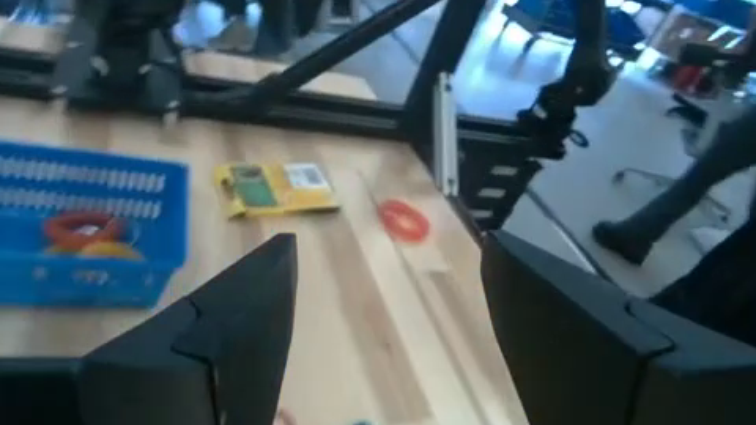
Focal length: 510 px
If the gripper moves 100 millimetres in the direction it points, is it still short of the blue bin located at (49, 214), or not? Yep
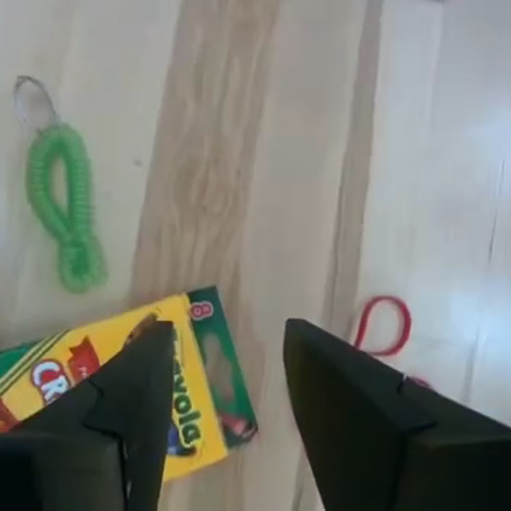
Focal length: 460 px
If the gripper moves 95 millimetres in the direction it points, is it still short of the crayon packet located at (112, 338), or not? Nope
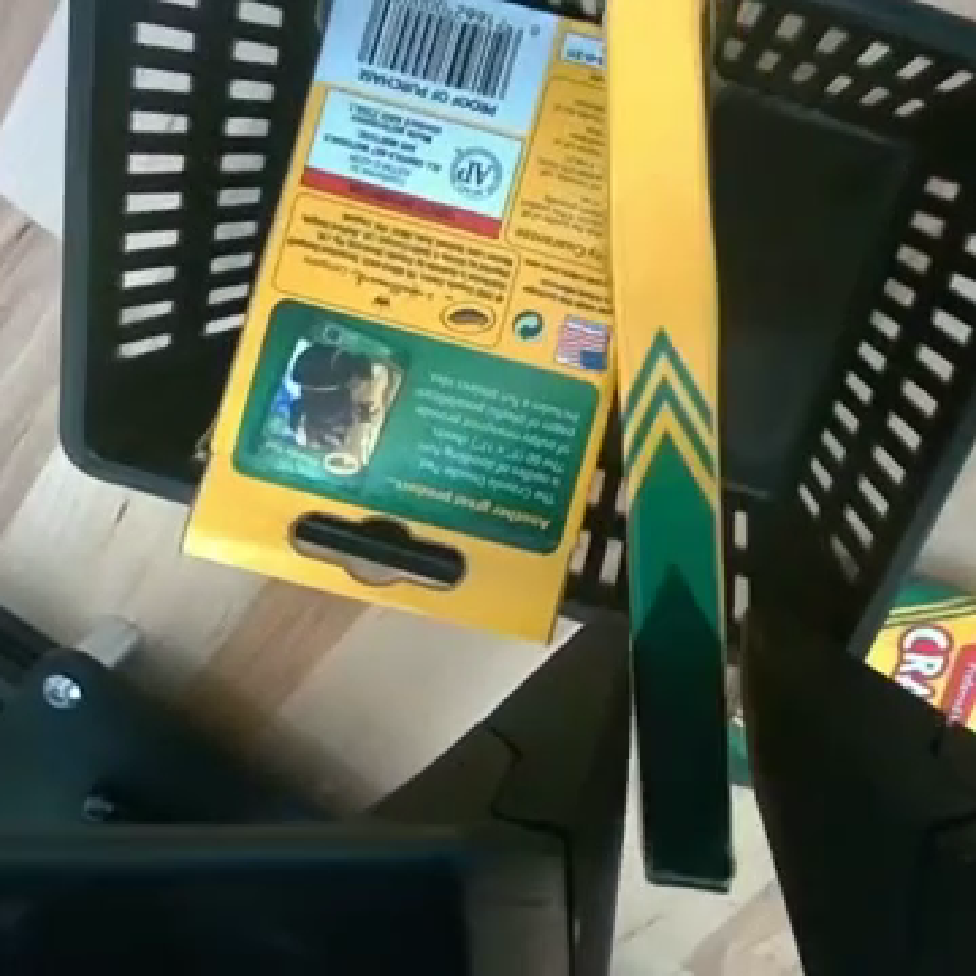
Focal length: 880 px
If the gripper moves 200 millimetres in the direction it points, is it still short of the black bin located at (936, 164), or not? Nope
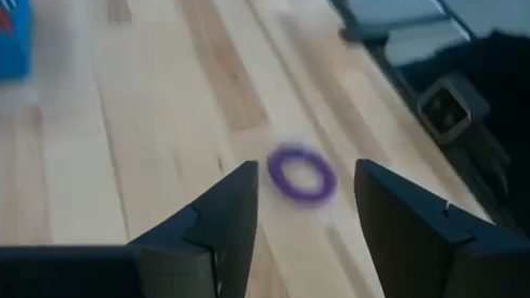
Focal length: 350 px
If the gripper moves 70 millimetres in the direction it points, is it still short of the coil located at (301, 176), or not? Yep
